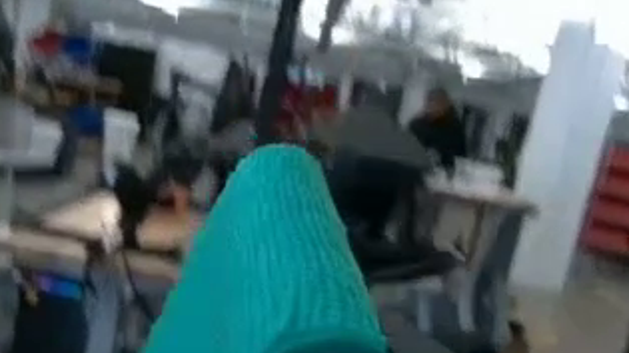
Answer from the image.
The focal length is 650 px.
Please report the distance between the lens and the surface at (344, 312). I'd say 0.089 m.
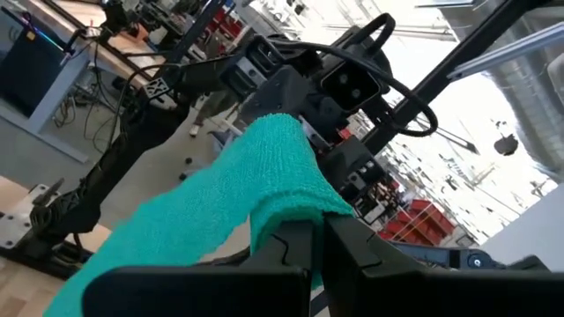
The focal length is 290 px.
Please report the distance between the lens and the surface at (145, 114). I'd say 0.443 m.
